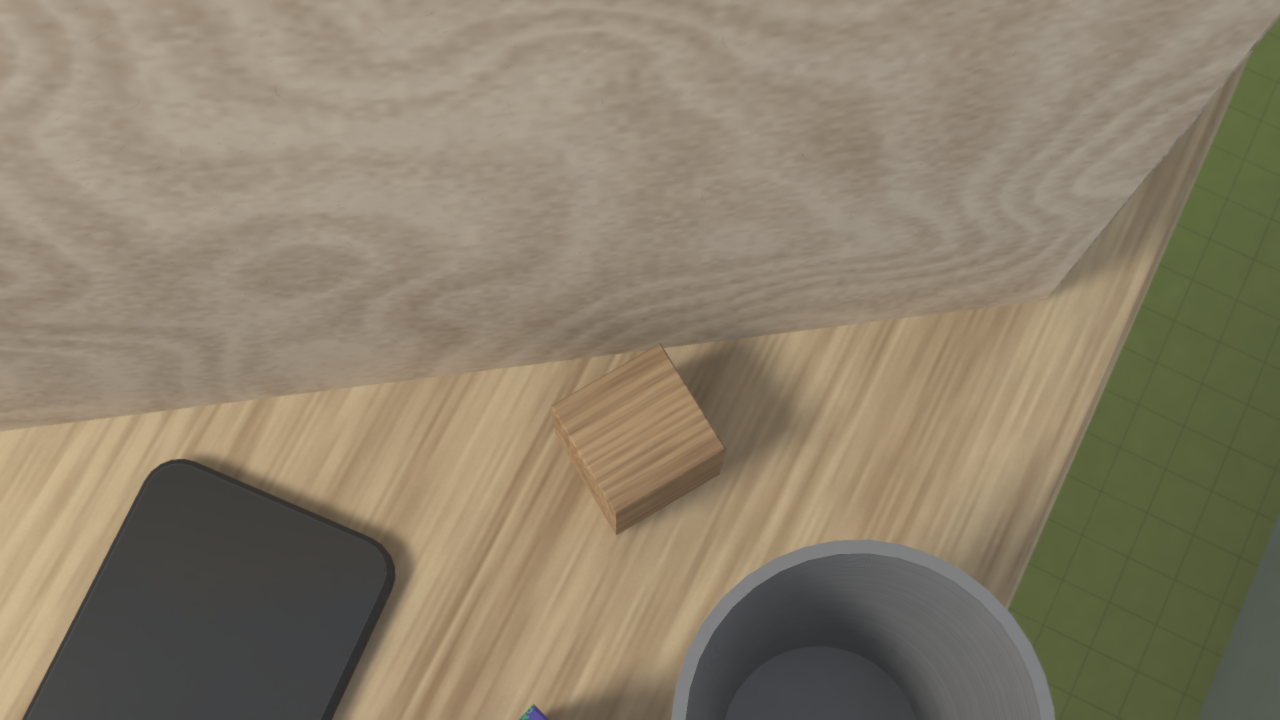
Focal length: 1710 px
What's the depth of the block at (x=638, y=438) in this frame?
Approximately 16.8 inches

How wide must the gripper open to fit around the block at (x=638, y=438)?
Approximately 1.4 inches

